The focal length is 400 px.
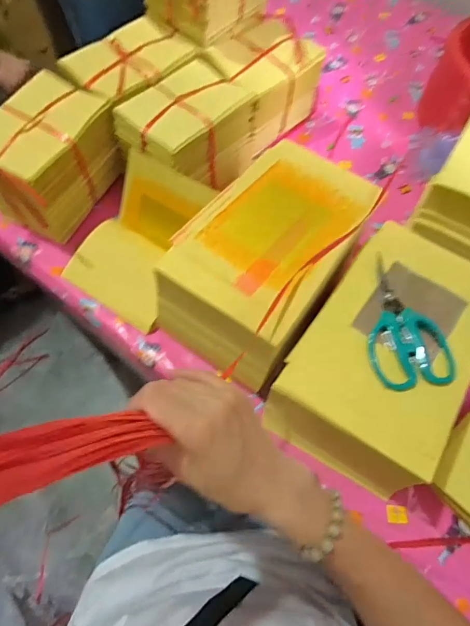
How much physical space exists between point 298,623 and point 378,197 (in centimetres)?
49.1

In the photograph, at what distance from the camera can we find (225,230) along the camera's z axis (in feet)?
1.48

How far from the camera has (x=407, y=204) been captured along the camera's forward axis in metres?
0.64

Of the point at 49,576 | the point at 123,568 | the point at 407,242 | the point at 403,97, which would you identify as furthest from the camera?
the point at 49,576

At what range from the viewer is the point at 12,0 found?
1.09 m

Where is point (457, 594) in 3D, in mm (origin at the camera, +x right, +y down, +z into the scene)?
(226, 285, 407)

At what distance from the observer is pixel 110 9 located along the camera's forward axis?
114.8 cm

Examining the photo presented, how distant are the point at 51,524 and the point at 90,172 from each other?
932mm

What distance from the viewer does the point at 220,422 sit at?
0.27m

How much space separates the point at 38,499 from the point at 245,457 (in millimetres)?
1079

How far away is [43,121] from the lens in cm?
52.3

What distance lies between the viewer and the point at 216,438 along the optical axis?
26.4cm

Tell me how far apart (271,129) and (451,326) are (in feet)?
1.36

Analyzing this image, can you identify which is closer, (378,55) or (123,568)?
(123,568)

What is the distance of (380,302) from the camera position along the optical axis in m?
0.44

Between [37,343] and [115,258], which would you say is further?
[37,343]

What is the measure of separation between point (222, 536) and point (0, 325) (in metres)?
1.02

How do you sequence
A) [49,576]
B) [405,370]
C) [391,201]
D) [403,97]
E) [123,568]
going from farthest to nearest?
[49,576], [403,97], [391,201], [123,568], [405,370]

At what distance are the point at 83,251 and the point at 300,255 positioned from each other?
31.2cm

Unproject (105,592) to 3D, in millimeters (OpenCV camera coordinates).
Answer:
(-165, 357, 514)

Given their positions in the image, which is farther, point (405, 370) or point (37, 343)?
point (37, 343)

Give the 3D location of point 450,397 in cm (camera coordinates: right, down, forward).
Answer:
(20.7, 8.1, 38.8)

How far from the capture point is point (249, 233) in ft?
1.48
